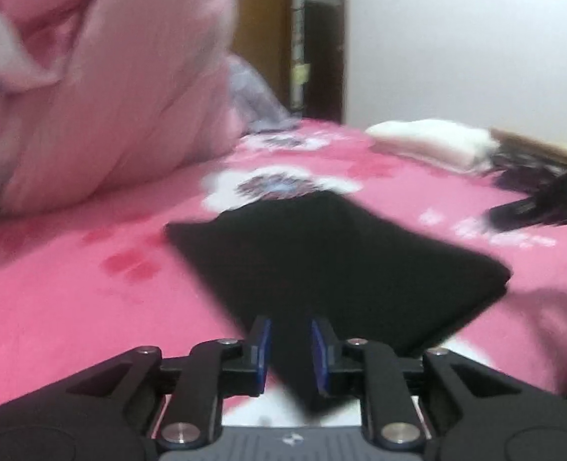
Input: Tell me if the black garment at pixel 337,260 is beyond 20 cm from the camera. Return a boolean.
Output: true
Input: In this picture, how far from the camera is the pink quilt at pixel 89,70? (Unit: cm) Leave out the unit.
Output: 37.0
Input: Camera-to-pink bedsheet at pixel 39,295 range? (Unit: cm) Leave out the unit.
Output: 28.4
